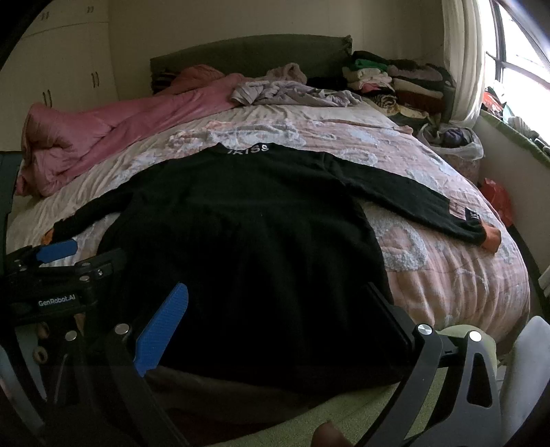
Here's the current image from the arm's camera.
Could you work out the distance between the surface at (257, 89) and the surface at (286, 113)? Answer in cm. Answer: About 38.0 centimeters
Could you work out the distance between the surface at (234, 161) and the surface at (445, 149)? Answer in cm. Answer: About 147.8 centimeters
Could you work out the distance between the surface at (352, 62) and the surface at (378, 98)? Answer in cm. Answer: About 52.1 centimeters
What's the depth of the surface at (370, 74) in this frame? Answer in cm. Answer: About 128.2 centimeters
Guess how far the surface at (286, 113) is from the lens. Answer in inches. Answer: About 32.0 inches
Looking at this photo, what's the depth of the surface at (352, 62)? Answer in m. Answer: About 1.415 meters
